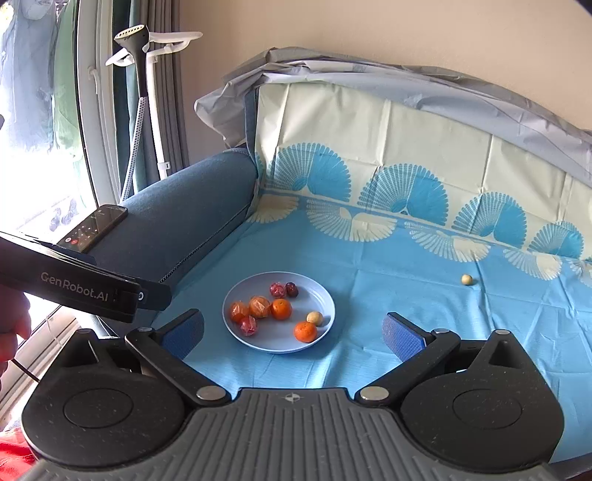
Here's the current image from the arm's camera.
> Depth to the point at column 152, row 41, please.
58.6 cm
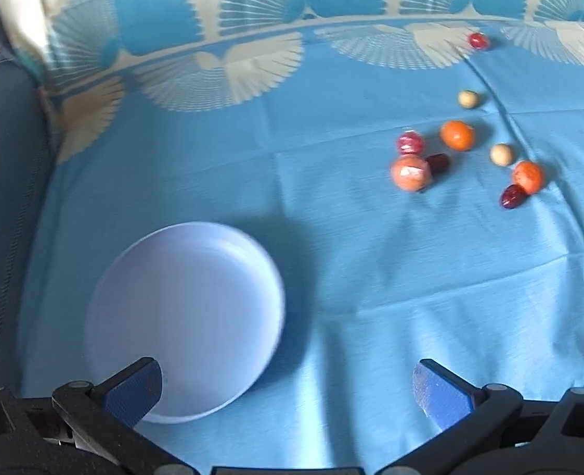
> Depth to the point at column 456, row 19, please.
55.2 cm
